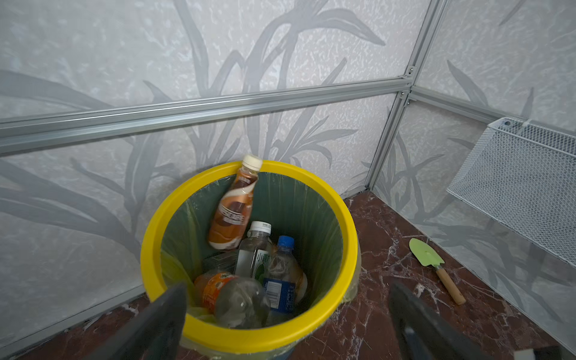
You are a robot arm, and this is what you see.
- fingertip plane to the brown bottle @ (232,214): 0.222 meters
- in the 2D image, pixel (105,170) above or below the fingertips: above
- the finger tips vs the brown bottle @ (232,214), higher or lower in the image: lower
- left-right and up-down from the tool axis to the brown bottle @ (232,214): 0.090 meters to the left and 0.117 meters down
